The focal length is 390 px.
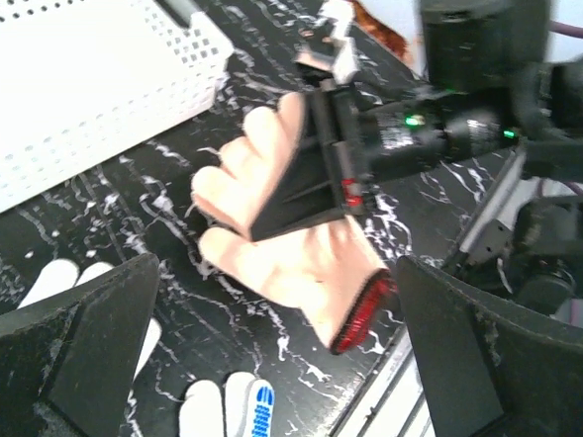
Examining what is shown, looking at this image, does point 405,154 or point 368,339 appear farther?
point 368,339

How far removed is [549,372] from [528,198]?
0.547m

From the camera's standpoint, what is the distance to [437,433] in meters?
0.113

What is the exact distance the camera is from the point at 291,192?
299mm

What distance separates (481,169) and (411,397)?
32.3cm

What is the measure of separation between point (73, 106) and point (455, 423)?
43.0 centimetres

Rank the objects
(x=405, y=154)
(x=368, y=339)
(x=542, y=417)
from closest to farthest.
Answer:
(x=542, y=417) → (x=405, y=154) → (x=368, y=339)

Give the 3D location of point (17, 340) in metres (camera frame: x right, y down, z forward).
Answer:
(-0.051, 0.023, 0.069)

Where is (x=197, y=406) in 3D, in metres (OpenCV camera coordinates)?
(-0.073, 0.146, 0.298)

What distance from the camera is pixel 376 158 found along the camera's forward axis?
0.277 m

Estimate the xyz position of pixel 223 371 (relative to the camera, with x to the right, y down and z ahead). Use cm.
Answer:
(-5.8, 13.0, 32.7)

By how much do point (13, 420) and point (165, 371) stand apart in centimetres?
26.6

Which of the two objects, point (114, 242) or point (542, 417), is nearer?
point (542, 417)

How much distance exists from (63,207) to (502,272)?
41.1 cm

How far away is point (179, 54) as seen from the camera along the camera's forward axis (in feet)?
1.429

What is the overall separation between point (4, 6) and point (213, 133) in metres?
0.249

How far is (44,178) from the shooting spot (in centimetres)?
33.1

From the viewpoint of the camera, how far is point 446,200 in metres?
0.488

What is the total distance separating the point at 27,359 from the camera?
0.236ft

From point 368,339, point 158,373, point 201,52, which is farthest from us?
point 201,52

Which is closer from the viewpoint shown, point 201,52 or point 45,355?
point 45,355

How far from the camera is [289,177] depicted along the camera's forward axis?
300 mm

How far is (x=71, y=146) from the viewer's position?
32.2 centimetres
